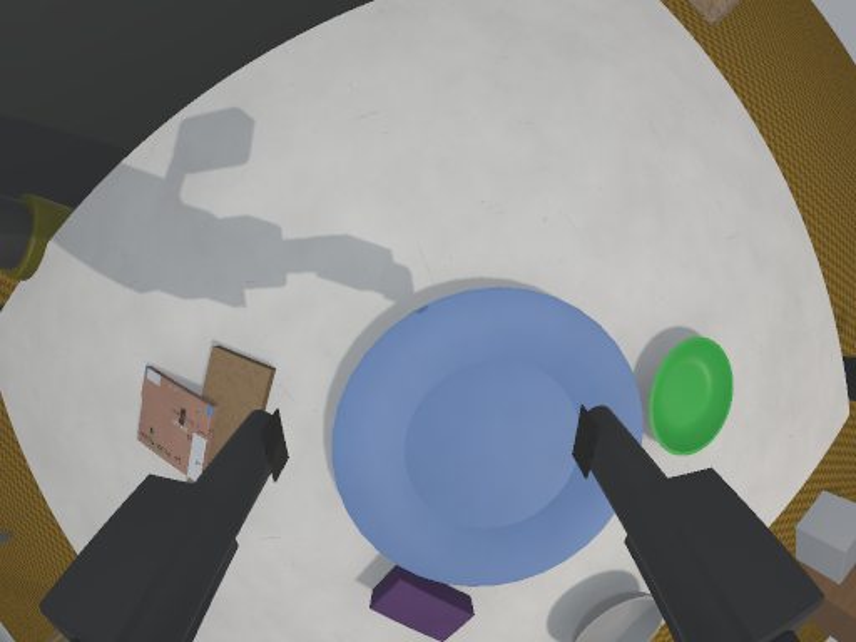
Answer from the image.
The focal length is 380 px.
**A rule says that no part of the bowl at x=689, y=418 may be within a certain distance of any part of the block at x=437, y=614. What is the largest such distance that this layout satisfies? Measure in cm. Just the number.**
18.4

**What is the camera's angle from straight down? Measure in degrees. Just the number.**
2

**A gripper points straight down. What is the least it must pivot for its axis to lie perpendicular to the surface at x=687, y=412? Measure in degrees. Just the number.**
0

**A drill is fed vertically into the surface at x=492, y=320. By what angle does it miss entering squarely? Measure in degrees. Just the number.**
14

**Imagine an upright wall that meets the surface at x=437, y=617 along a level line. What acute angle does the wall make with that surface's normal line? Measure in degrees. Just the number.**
0

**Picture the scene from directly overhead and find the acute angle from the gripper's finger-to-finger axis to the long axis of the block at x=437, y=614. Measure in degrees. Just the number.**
37

